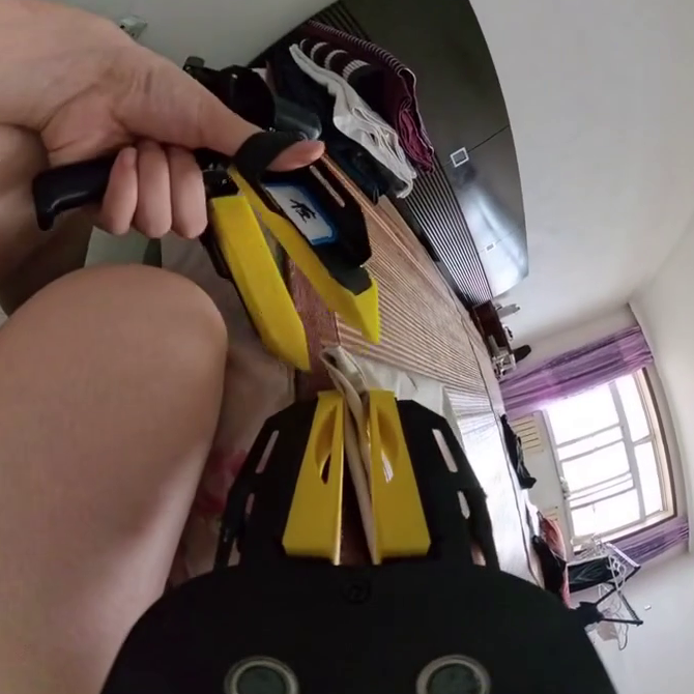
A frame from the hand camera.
Prompt: camera to point (484, 195) longer than camera to point (463, 166)? (yes/no)
Response: yes

Prompt: What is the true 3D distance from point (463, 166) to point (517, 463)? Use m. Leave out the unit.
Response: 2.63

Prompt: What is the depth value of point (301, 98)? Use m. Leave out the unit.
Response: 0.82

Prompt: Which would the camera see as farther away: point (517, 463) or point (571, 366)?
Response: point (571, 366)

Prompt: How much distance separates the camera from point (549, 162)? Use m. Leave out the unit.
Response: 2.14

Prompt: distance point (549, 162) and point (484, 195)
Use m. Leave out the unit.
Response: 0.86

Prompt: What depth does the camera see point (502, 344) at? Use m. Leave out the unit.
Response: 4.40

Prompt: Can you measure point (571, 366) to point (502, 344)? Use m. Leave out the unit.
Response: 2.99

